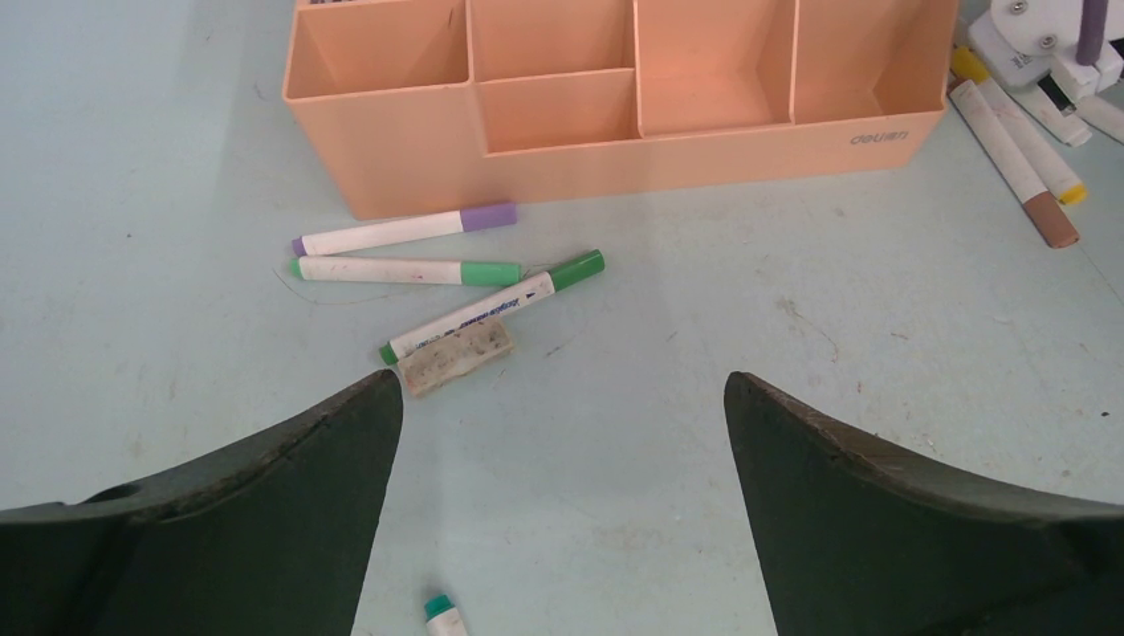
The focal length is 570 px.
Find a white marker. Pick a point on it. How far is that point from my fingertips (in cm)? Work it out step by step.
Where the fingertips would meet: at (558, 388), depth ≈ 14.9 cm
White marker: at (377, 235), depth ≈ 30.8 cm
Forward = object depth − fingertip depth = 30.8 − 14.9 = 15.9 cm
Right of the fingertips ≈ -10.0 cm
Down from the fingertips ≈ -6.4 cm
Total distance = √(forward² + right² + down²) = √(15.9² + (-10.0)² + (-6.4)²) = 19.8 cm
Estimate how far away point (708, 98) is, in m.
0.330
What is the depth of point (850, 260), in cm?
30.5
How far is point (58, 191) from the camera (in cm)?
33.9
